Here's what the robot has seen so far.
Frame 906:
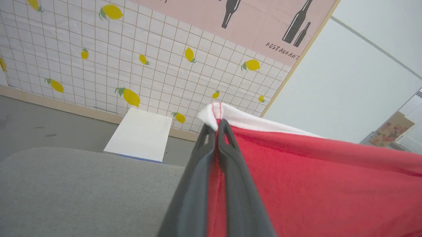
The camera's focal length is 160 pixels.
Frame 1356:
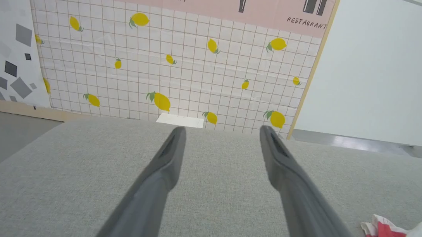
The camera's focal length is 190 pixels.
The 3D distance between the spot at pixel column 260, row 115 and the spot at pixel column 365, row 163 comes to 57.0 centimeters.
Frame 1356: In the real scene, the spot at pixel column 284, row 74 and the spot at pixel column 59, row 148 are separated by 85.0 centimeters, point to point.
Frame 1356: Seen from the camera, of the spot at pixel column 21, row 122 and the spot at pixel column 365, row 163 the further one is the spot at pixel column 21, row 122.
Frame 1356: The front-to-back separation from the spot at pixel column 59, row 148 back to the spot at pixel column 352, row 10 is 56.7 centimeters.
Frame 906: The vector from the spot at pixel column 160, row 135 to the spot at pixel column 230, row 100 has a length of 38.6 centimeters.
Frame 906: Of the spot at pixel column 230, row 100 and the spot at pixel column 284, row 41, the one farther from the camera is the spot at pixel column 230, row 100.
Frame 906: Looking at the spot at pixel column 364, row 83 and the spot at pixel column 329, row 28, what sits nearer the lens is the spot at pixel column 329, row 28.
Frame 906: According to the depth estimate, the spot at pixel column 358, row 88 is 105.0 centimeters from the camera.
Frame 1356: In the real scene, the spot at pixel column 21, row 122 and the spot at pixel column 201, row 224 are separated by 125.0 centimeters, point to point.
